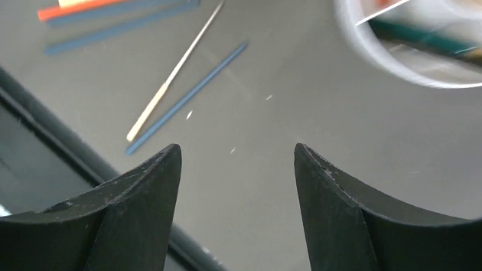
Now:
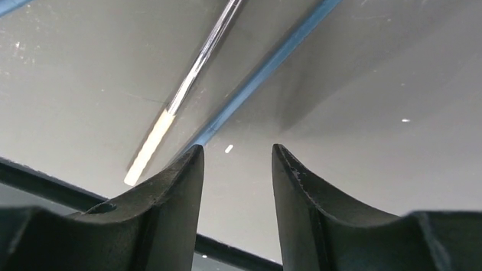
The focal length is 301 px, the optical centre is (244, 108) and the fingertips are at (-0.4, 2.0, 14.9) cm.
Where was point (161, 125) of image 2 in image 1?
[159, 94]
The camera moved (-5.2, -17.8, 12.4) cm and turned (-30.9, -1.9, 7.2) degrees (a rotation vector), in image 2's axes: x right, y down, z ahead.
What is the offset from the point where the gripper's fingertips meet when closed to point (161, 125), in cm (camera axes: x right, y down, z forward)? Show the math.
Match in image 1: (159, 94)
Lens distortion: small
With the camera's turn undone = (159, 94) rotated by (30.9, 1.9, -7.2) degrees = (142, -77)
Shift in y = -77 - 125 = -202 px
Pixels from centre = -77 - 108 = -185 px
Depth = (focal length · move down - pixels from centre · move ahead) / shift = (301 · (-17.8) - (-185) · 12.4) / (-202) = (-5357.8 - (-2294)) / (-202) = -3063.8 / (-202) = 15.2 cm
Right of the camera = (x - centre x) · depth / focal length = (161 - 244) · 15.2 / 301 = -4.2 cm
Down from the camera = (y - centre y) · depth / focal length = (125 - 108) · 15.2 / 301 = 0.9 cm
From the fingertips = (right, down, depth) - fingertips = (-4.2, 0.9, 15.2) - (-0.4, 2.0, 14.9) = (-3.8, -1.1, 0.3) cm
Between the fingers? maybe
